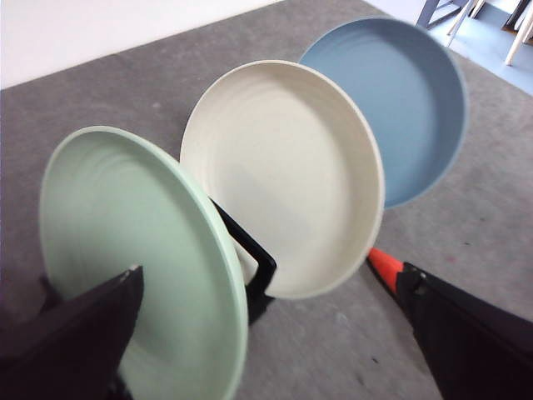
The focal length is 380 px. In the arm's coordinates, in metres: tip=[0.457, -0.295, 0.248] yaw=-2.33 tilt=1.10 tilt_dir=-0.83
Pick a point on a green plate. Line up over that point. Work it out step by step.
Green plate: at (121, 204)
Going straight down, the gripper lands at: (248, 371)
Error right in the image ~ -0.095 m
Error up in the image ~ 0.109 m
Image right, in the arm's axes = (cos(yaw), sin(yaw)) = (cos(-2.33), sin(-2.33)) = (-0.688, -0.725)
Image up, in the arm's axes = (-sin(yaw), cos(yaw)) = (0.725, -0.688)
Move = error right * image right + error up * image up = -0.095 * (-0.688, -0.725) + 0.109 * (0.725, -0.688) = (0.144, -0.006) m
Goal = tip + move = (0.457, -0.295) + (0.144, -0.006) = (0.601, -0.301) m
Length of the move = sqrt(0.144**2 + (-0.006)**2) = 0.144 m
Lined up already (within 0.02 m)? 0.144 >= 0.02, so no
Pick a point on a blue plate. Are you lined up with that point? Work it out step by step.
Blue plate: at (400, 77)
Going straight down, the gripper lands at: (248, 371)
Error right in the image ~ 0.147 m
Error up in the image ~ 0.293 m
Image right, in the arm's axes = (cos(yaw), sin(yaw)) = (cos(-2.33), sin(-2.33)) = (-0.688, -0.725)
Image up, in the arm's axes = (-sin(yaw), cos(yaw)) = (0.725, -0.688)
Move = error right * image right + error up * image up = 0.147 * (-0.688, -0.725) + 0.293 * (0.725, -0.688) = (0.111, -0.308) m
Goal = tip + move = (0.457, -0.295) + (0.111, -0.308) = (0.568, -0.603) m
Length of the move = sqrt(0.111**2 + (-0.308)**2) = 0.327 m
Lined up (within 0.02 m)? 0.327 >= 0.02, so no
